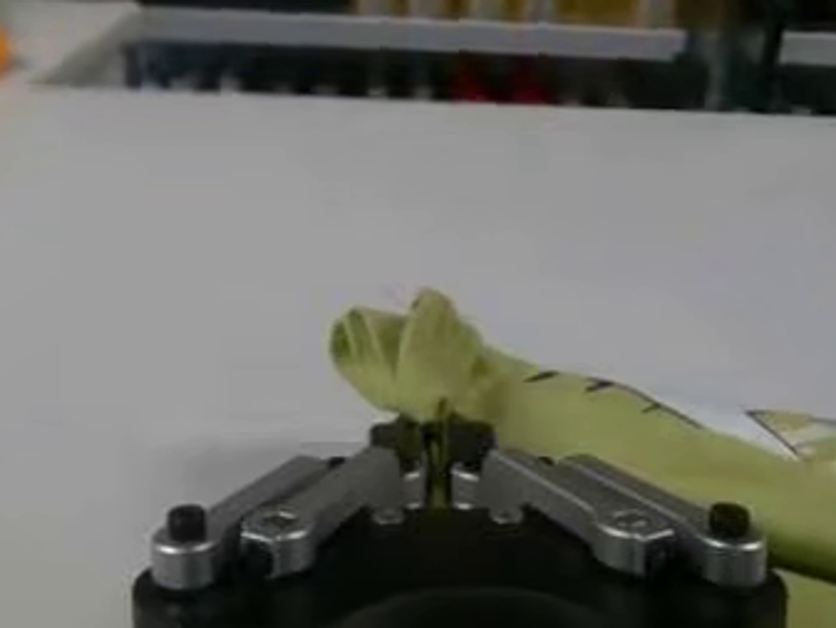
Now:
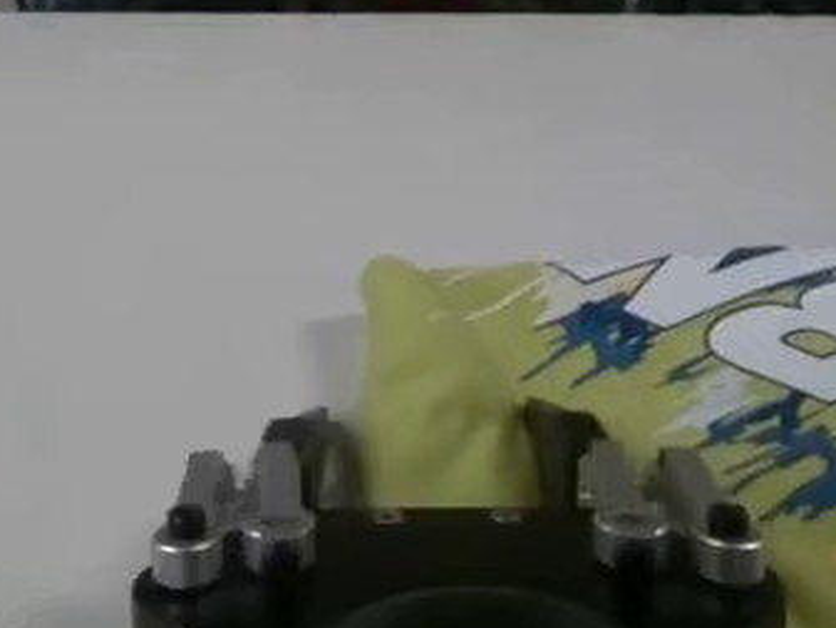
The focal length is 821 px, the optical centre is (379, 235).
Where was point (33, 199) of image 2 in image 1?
[181, 287]
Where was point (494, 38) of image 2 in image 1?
[600, 134]
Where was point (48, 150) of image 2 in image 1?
[189, 236]
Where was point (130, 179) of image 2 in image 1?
[268, 270]
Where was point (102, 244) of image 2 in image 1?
[251, 337]
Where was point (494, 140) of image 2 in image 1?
[611, 244]
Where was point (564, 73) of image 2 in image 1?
[672, 174]
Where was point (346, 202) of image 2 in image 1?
[475, 303]
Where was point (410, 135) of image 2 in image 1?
[529, 235]
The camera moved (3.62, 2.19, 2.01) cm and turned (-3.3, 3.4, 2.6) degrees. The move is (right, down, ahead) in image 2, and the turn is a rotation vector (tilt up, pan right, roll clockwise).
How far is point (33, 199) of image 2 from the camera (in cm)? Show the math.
In image 1: (181, 287)
Lens distortion: small
Corrected for the turn = (181, 287) rotated by (3.3, -3.4, -2.6) degrees = (131, 250)
Parallax in x = 131 - 33 = 98 px
Pixels from centre = 131 - 379 = -248 px
Depth = (focal length * move right - pixels from centre * move ahead) / parallax = (821 * 3.62 - (-248) * 2.01) / 98 = (2972.02 - (-498.48)) / 98 = 3470.5 / 98 = 35.4 cm
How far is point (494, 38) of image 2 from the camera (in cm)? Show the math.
In image 1: (600, 134)
Lens distortion: small
Corrected for the turn = (600, 134) rotated by (3.3, -3.4, -2.6) degrees = (544, 79)
Parallax in x = 544 - 494 = 50 px
Pixels from centre = 544 - 379 = 165 px
Depth = (focal length * move right - pixels from centre * move ahead) / parallax = (821 * 3.62 - 165 * 2.01) / 50 = (2972.02 - 331.65) / 50 = 2640.37 / 50 = 52.8 cm
